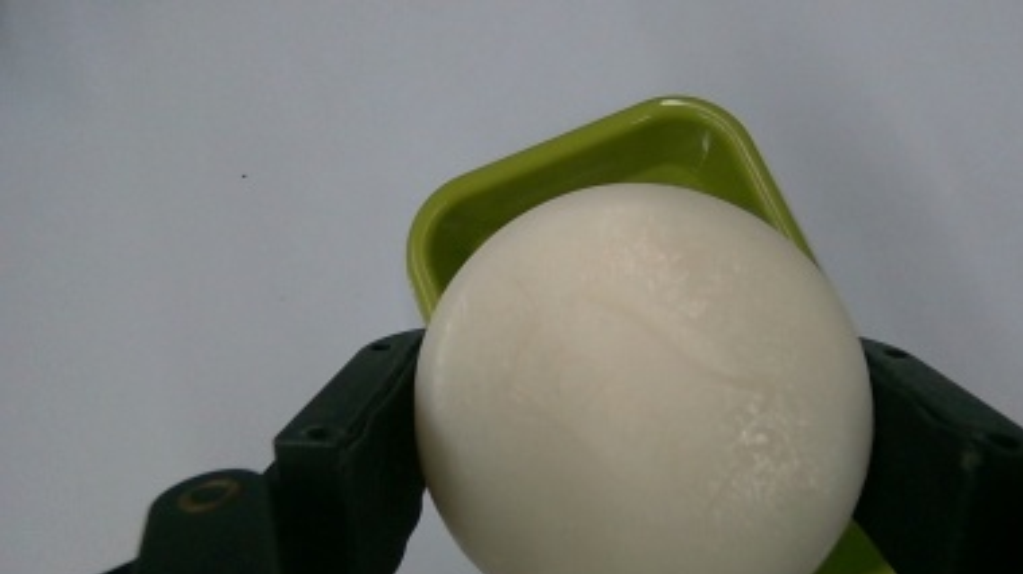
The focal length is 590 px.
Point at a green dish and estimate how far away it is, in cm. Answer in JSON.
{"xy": [677, 141], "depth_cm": 15.6}
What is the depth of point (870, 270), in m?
0.174
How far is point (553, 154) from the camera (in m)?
0.150
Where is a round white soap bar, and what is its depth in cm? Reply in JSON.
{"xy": [644, 397], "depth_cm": 6.9}
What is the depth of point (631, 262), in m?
0.073
